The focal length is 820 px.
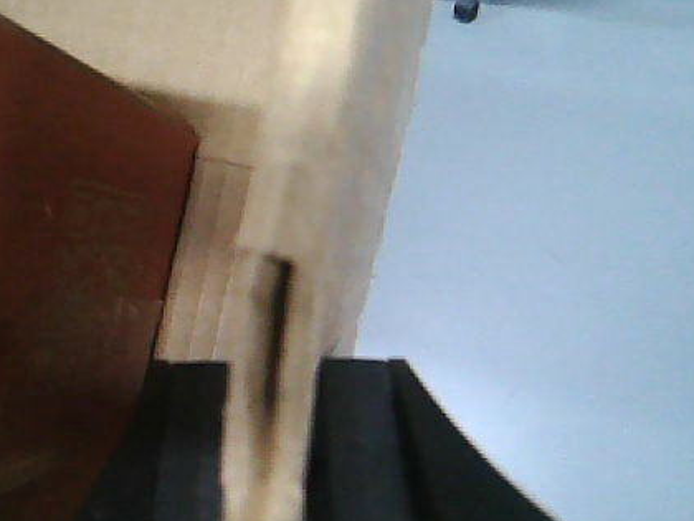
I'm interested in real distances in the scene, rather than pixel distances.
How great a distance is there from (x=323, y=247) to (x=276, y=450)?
0.076 ft

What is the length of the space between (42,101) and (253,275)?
11.5 cm

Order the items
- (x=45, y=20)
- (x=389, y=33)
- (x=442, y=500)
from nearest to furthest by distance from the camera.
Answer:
(x=442, y=500), (x=389, y=33), (x=45, y=20)

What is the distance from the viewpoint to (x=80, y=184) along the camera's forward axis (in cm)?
20.6

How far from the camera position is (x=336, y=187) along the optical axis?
0.096 metres

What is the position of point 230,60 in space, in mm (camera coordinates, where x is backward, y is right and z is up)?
(-273, -40, 68)

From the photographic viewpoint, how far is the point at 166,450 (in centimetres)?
8.9

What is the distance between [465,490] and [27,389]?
0.152 meters

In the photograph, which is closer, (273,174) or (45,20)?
(273,174)

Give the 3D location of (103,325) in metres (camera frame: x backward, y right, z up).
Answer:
(-0.233, -0.070, -0.019)

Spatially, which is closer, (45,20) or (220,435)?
(220,435)

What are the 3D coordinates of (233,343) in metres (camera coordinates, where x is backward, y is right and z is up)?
(-0.259, -0.036, -0.026)

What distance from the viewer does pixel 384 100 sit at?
0.136 m

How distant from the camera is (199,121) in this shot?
273 mm

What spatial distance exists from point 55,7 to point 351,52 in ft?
0.728

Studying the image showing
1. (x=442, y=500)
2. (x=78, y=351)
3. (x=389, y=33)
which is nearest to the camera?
(x=442, y=500)

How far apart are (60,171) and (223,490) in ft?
0.431

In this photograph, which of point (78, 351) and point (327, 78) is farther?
point (78, 351)

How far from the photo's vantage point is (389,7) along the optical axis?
0.107 metres

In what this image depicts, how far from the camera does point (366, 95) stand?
10.7cm

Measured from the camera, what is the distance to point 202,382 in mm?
101

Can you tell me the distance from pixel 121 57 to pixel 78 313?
0.103 m

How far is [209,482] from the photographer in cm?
8.6
